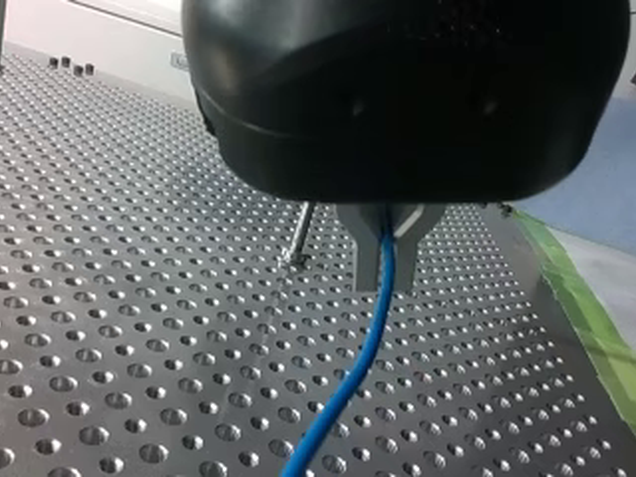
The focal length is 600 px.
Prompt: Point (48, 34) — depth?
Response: 1200 millimetres

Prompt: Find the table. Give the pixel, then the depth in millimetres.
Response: (58, 299), 265 millimetres

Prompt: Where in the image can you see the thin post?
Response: (301, 233)

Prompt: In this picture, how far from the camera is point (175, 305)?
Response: 287 millimetres

